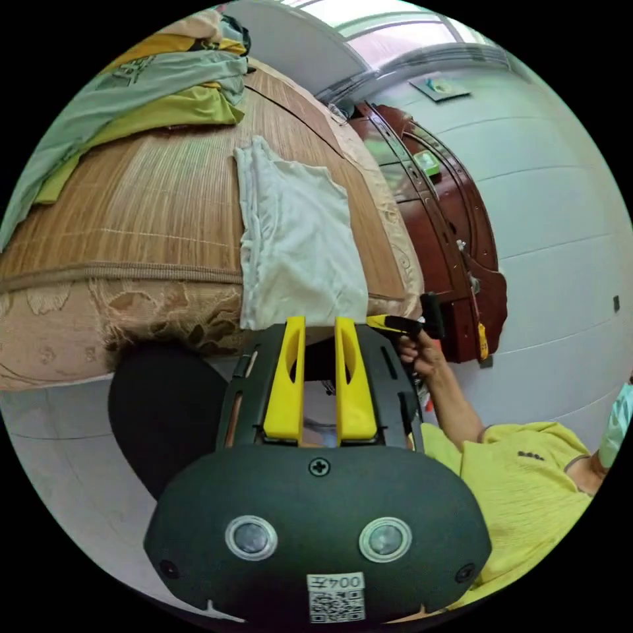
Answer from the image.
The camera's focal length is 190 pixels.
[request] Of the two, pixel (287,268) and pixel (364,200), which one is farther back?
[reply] pixel (364,200)
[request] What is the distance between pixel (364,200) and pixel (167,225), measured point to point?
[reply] about 1.105 m
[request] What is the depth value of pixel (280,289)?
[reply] about 0.309 m
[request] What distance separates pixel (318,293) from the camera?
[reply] about 0.394 m
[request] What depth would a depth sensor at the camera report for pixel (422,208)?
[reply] about 1.199 m
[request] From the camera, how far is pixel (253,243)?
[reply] about 0.276 m
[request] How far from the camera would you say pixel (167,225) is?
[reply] about 0.190 m
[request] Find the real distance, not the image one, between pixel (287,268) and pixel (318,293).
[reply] about 0.099 m
